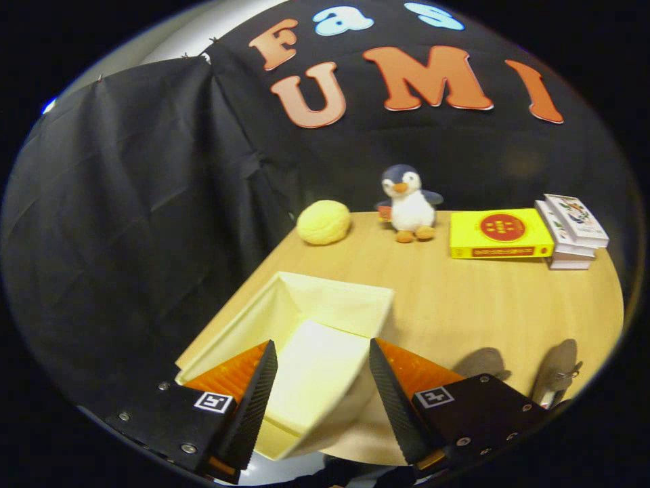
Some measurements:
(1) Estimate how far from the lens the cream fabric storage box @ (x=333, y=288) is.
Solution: 28.9 centimetres
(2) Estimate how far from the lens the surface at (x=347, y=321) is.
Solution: 34.0 centimetres
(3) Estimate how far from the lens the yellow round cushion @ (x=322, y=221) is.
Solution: 61.8 centimetres
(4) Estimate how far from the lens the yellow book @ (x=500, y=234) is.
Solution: 39.6 centimetres
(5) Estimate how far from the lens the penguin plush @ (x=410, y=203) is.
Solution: 53.9 centimetres
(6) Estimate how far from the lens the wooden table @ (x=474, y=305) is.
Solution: 33.6 centimetres
